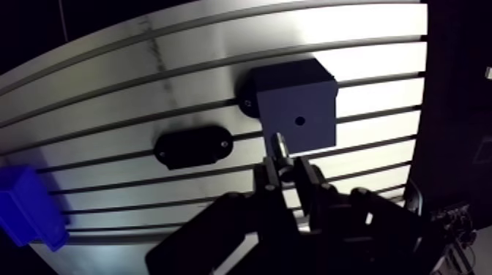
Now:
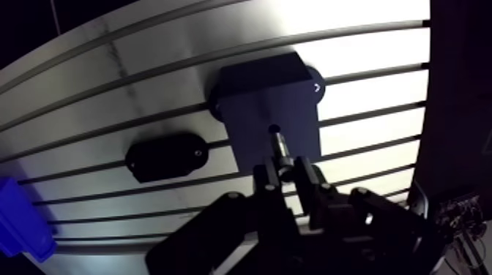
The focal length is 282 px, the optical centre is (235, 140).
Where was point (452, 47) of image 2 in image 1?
[445, 60]
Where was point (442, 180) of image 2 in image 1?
[433, 189]
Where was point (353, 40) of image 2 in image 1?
[363, 50]
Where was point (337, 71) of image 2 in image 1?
[349, 76]
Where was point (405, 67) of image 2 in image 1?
[404, 75]
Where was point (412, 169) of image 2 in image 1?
[408, 166]
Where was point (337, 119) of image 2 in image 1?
[348, 117]
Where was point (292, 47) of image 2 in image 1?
[312, 54]
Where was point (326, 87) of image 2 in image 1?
[339, 89]
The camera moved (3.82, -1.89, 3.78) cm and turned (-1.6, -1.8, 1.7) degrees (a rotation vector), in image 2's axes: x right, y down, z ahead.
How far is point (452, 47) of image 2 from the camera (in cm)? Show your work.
Same point in image 1: (445, 60)
Lens distortion: too large to triangulate
Depth by eye ~ 112.2 cm
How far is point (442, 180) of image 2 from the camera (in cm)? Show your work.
Same point in image 1: (433, 189)
Lens distortion: too large to triangulate
Depth by eye ~ 166.7 cm
